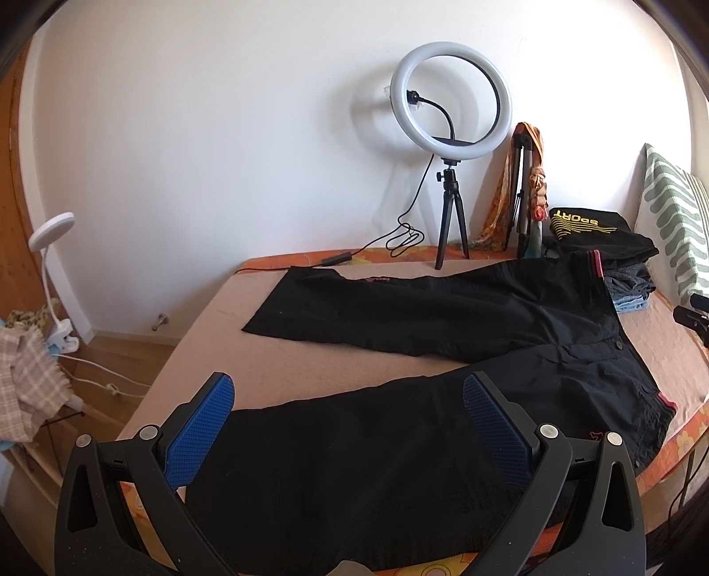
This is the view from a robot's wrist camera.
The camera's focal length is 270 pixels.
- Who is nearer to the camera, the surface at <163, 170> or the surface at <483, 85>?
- The surface at <483, 85>
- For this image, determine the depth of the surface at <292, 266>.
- 60.3 cm
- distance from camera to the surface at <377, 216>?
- 66.1 cm
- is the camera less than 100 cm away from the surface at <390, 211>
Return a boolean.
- True
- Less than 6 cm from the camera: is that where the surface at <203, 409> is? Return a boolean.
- False
